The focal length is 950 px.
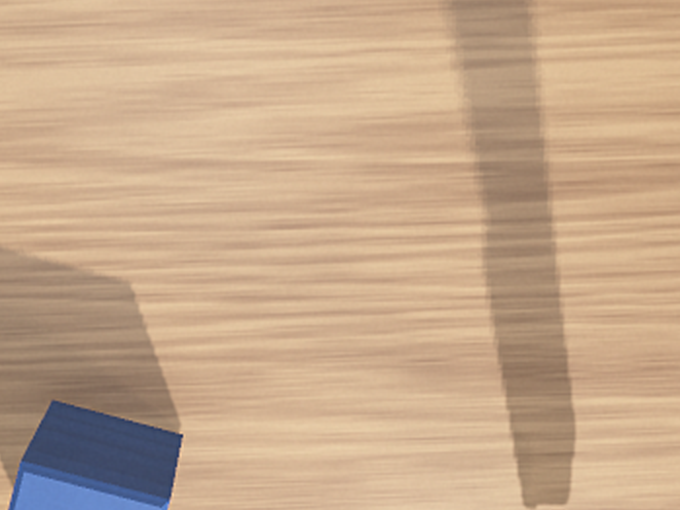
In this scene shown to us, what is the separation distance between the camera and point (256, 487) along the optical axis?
16.6 centimetres

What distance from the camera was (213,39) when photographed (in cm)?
14.4

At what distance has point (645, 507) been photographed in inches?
6.76

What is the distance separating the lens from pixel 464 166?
0.152 m

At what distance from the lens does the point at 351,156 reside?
0.494ft

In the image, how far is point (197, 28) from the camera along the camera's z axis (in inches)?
5.64

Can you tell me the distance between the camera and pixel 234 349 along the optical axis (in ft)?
0.520
